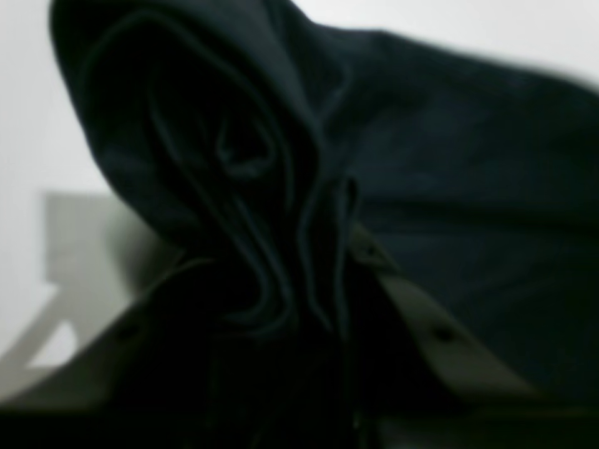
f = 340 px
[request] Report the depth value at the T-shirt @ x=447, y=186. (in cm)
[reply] 15 cm
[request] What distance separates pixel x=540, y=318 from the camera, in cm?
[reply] 16 cm
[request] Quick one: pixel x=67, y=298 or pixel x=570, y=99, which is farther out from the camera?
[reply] pixel x=570, y=99
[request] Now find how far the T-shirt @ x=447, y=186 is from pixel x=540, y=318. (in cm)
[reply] 8 cm
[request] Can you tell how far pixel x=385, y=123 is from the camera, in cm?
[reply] 14 cm
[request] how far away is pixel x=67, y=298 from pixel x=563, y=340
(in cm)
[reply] 22 cm
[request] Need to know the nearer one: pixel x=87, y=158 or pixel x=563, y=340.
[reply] pixel x=87, y=158
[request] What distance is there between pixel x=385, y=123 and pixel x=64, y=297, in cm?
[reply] 15 cm
